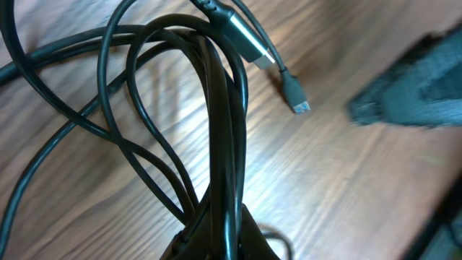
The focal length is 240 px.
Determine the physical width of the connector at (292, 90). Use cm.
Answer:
1.7 cm
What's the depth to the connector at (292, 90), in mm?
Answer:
194 mm
